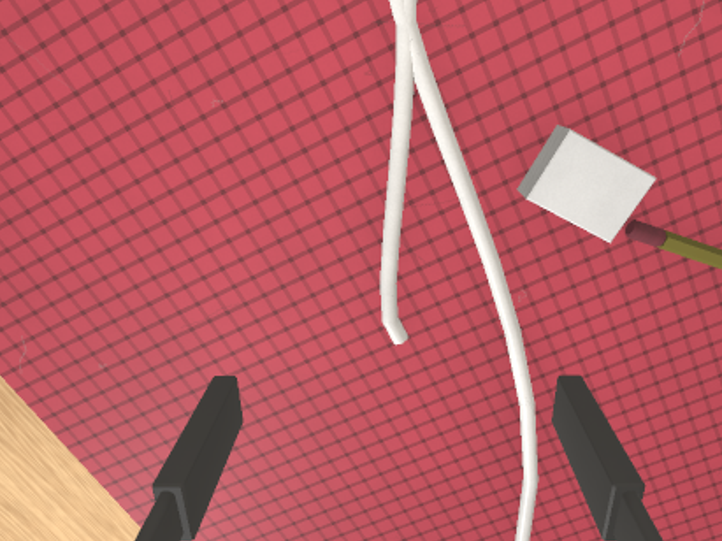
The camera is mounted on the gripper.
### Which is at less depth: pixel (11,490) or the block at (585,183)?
The block at (585,183).

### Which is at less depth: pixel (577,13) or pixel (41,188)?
Pixel (577,13).

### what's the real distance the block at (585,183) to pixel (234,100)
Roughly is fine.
Around 122mm.

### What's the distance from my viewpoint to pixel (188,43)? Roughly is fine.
Around 153mm.

